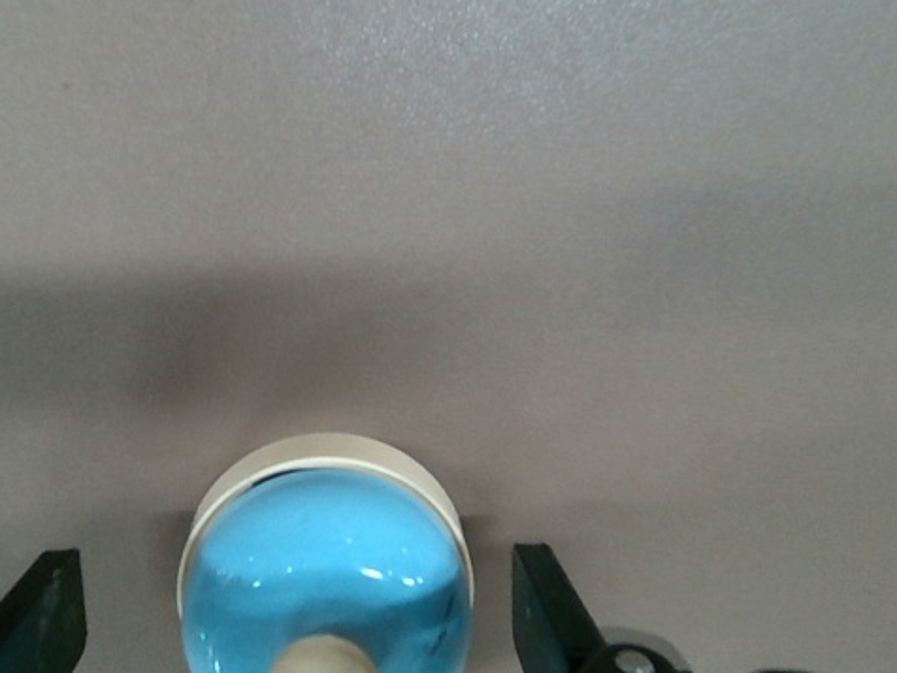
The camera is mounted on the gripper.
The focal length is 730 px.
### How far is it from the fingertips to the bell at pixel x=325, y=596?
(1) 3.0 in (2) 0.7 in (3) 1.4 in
(3)

